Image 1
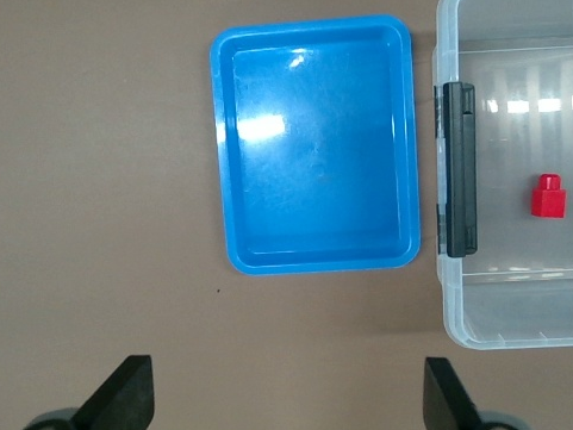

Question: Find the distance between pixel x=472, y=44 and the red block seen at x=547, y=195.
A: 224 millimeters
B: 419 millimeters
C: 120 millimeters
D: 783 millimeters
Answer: A

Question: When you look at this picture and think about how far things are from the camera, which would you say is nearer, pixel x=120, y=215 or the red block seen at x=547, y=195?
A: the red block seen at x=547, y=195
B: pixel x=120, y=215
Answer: A

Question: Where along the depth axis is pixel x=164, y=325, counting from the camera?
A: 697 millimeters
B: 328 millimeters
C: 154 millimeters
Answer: A

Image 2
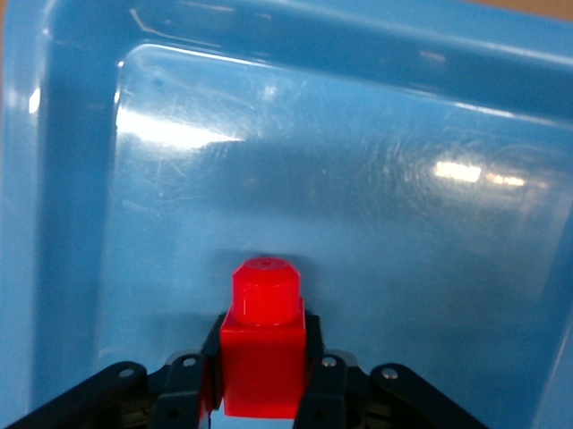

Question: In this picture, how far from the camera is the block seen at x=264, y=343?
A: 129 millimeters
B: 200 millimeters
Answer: A

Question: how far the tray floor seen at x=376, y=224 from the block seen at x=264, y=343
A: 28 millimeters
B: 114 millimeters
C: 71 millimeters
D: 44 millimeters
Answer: C

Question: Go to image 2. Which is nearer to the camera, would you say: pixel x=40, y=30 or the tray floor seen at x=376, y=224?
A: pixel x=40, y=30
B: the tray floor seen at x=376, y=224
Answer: A

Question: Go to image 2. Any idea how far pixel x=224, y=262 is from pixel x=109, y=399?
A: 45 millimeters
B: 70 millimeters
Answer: B

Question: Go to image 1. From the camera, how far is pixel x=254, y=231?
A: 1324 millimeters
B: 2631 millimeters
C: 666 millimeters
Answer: C

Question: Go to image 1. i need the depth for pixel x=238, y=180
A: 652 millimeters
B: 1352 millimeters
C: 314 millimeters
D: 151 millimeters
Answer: A

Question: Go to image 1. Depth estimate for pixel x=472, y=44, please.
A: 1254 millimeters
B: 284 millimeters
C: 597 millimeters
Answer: C

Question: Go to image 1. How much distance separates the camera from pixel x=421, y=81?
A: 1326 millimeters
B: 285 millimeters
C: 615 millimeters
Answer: C

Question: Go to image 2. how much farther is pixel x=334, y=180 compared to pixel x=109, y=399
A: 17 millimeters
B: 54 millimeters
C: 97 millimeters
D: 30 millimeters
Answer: B

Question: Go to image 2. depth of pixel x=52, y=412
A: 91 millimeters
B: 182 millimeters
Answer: A

